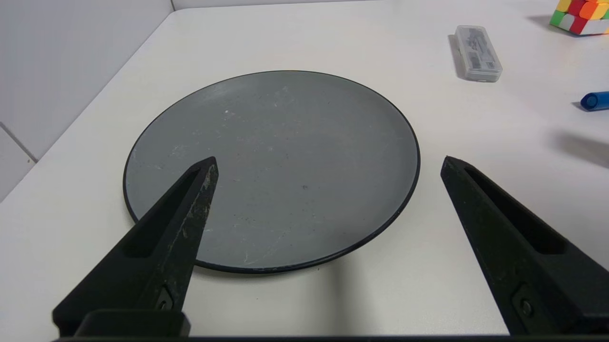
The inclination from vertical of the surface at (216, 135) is 84 degrees.
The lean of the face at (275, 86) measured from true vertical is 66 degrees.
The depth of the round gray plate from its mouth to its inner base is 1.6 cm.
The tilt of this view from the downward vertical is 44 degrees.
